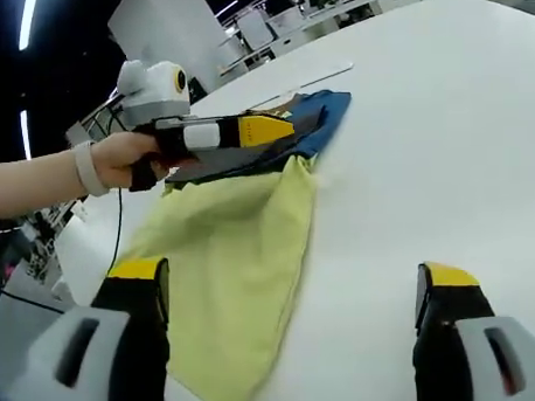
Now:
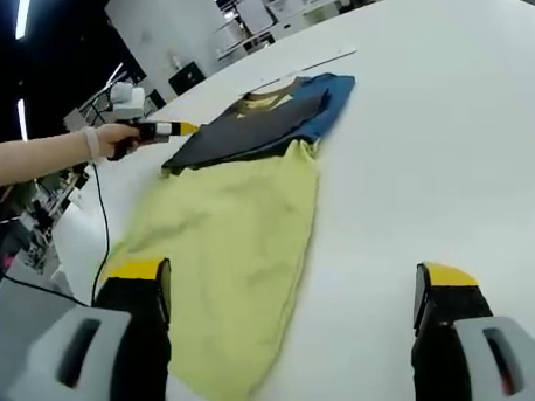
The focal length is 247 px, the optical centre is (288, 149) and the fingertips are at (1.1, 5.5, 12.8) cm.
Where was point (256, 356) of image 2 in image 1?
[255, 360]
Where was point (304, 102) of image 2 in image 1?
[302, 118]
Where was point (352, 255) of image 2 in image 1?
[347, 262]
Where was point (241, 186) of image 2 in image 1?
[241, 200]
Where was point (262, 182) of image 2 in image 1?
[261, 196]
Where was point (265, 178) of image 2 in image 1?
[264, 192]
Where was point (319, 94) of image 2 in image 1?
[316, 110]
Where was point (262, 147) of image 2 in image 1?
[261, 163]
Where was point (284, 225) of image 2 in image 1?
[282, 235]
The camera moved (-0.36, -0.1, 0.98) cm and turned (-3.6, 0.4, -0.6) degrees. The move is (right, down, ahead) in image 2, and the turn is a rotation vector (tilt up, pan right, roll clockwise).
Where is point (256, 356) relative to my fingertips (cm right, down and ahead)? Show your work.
In image 1: (255, 360)
Lens distortion: too large to triangulate
Depth by eye ≈ 10.7 cm
Right of the camera ≈ -1.9 cm
Down from the camera ≈ 12.3 cm
From the fingertips = (right, down, depth) - fingertips = (-1.9, 12.3, 10.7) - (1.1, 5.5, 12.8) = (-3.0, 6.8, -2.1) cm
Between the fingers? no
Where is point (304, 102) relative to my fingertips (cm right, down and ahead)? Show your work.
In image 1: (302, 118)
Lens distortion: small
Without the rotation = (302, 118) rotated by (3.6, -0.4, 0.6) degrees = (301, 102)
Shift in x = 301 - 304 = -3 px, too small to triangulate
Depth by eye ≈ 33.2 cm
Right of the camera = (x - centre x) * depth / focal length = (304 - 288) * 33.2 / 247 = 2.2 cm
Down from the camera = (y - centre y) * depth / focal length = (102 - 149) * 33.2 / 247 = -6.3 cm
From the fingertips = (right, down, depth) - fingertips = (2.2, -6.3, 33.2) - (1.1, 5.5, 12.8) = (1.1, -11.8, 20.4) cm
Between the fingers? no
